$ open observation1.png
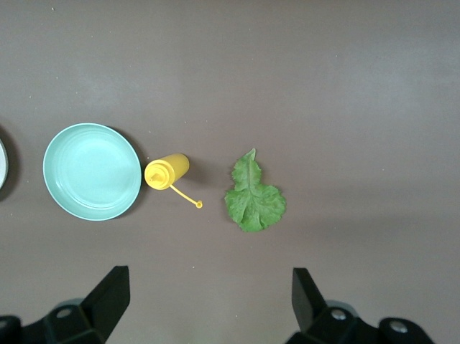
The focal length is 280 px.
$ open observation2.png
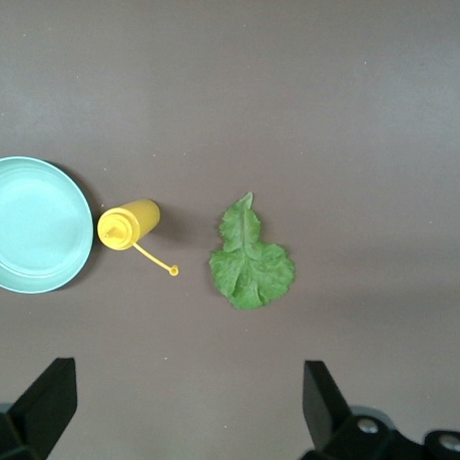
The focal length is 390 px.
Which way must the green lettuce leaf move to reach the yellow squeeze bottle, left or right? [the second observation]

left

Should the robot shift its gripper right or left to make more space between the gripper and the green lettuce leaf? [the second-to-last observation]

left

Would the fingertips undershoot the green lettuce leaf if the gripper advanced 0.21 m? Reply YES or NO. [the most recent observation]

YES

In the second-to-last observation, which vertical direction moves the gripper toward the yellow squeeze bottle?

up

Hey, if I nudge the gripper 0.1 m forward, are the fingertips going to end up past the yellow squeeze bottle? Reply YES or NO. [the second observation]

NO

